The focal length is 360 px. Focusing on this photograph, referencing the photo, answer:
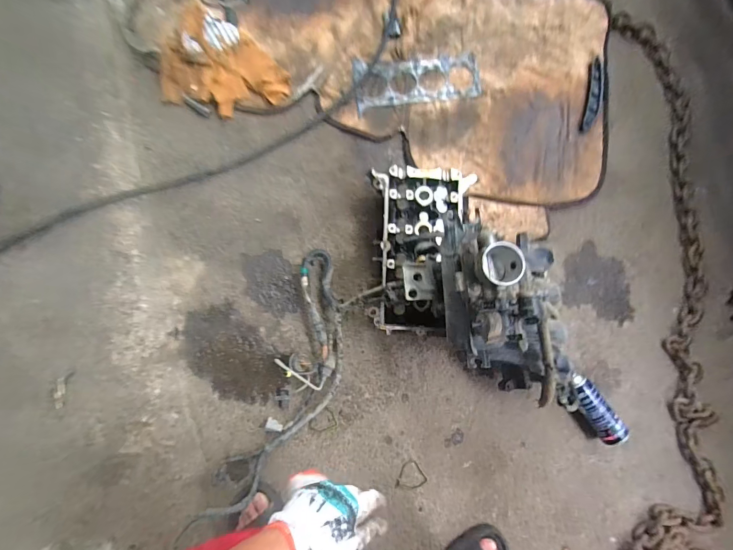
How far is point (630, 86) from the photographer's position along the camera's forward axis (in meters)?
0.989

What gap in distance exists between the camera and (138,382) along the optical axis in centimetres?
77.2

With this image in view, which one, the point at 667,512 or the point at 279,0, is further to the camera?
the point at 279,0

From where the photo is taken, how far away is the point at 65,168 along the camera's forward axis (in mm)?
834

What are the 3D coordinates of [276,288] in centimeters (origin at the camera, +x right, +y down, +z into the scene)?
(-21.3, 3.2, 85.8)

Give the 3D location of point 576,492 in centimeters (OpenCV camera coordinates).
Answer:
(47.2, 49.0, 81.7)

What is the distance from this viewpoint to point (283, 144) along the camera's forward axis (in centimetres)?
90.6

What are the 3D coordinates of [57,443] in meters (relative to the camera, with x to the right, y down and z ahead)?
(-0.631, 0.344, 0.742)

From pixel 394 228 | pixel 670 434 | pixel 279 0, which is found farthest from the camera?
pixel 279 0

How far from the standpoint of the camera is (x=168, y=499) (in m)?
0.755

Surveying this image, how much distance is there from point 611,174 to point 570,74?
0.963 feet

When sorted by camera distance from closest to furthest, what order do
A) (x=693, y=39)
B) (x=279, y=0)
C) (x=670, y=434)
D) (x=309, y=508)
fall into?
(x=309, y=508)
(x=670, y=434)
(x=279, y=0)
(x=693, y=39)

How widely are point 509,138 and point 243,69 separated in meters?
0.695

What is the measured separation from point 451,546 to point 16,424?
0.954 meters

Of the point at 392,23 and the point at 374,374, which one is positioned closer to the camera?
the point at 374,374

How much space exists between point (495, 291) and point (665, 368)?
639 mm

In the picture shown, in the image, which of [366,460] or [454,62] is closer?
[366,460]

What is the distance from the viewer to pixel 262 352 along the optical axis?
0.829m

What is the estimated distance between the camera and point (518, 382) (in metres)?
0.761

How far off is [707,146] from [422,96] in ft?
2.584

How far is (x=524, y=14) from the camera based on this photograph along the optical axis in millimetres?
988

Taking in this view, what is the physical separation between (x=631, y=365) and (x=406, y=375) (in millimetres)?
533

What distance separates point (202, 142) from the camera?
2.939ft
